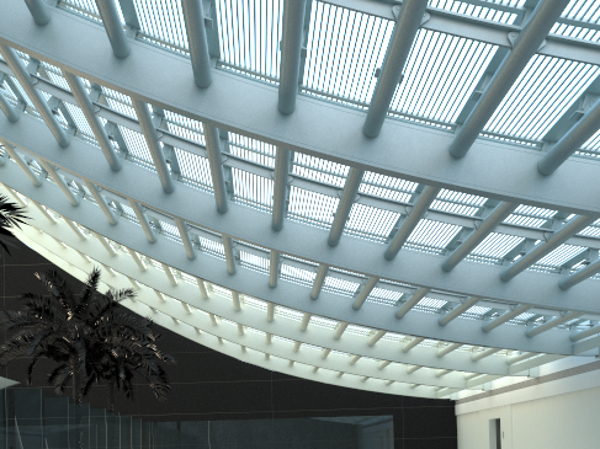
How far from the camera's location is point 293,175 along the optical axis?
49.9ft

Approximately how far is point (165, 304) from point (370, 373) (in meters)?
7.23

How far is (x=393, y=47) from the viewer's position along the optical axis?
9679mm

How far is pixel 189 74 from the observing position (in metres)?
12.2

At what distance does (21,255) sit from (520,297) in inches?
1140

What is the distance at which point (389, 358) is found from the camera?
29.9 m

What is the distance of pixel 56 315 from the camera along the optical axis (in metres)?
30.2

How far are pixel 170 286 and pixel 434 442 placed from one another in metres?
16.3

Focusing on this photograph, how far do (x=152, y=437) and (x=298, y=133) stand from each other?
2984cm

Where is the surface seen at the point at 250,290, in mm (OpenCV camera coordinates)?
(-1089, 1465, 23993)

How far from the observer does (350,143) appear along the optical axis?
12.1 meters

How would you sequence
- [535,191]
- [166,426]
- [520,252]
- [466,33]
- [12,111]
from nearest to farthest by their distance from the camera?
[466,33] → [535,191] → [520,252] → [12,111] → [166,426]

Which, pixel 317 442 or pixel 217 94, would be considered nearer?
pixel 217 94

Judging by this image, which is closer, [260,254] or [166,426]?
[260,254]

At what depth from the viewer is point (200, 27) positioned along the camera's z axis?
10.6 meters

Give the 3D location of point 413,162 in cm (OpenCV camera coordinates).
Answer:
(121, -63, 1208)

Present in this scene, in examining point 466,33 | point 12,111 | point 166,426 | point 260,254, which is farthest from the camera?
point 166,426

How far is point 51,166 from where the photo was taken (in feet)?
69.3

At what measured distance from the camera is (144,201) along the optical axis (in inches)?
713

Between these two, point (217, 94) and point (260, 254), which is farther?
point (260, 254)

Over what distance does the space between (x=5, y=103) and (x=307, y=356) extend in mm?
20038

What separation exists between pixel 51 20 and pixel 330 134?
10.9 ft

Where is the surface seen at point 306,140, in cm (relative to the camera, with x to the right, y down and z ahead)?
(6, -88, 1208)
